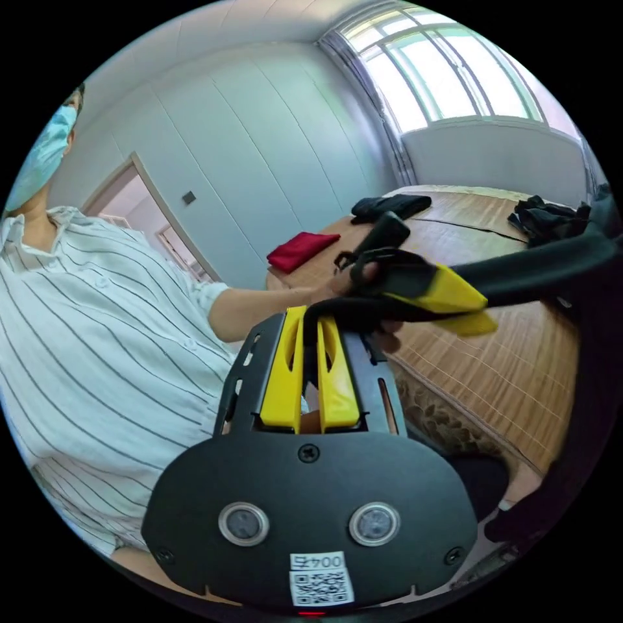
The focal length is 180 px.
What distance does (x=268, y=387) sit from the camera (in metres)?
0.071

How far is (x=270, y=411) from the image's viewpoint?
62mm

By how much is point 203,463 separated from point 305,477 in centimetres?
3.2

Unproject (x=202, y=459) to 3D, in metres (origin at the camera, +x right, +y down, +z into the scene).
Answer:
(-0.033, 0.045, 0.041)

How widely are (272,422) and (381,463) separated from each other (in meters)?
0.040

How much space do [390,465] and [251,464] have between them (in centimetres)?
4.1

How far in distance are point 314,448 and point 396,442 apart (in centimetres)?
2.6

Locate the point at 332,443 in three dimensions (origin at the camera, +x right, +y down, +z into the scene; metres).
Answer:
(0.007, 0.038, 0.047)

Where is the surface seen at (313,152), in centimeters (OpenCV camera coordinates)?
(6.8, -222.4, 188.8)

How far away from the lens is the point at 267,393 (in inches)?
2.70

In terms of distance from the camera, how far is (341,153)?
2.001 m

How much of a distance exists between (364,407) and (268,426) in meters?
0.037

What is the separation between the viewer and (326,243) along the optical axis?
1.319 metres

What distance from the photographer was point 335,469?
1.59 inches

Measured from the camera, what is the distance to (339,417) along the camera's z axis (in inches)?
2.37

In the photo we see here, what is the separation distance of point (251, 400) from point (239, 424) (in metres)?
0.011

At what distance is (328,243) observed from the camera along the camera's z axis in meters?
1.325

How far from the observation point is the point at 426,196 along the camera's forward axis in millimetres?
1023
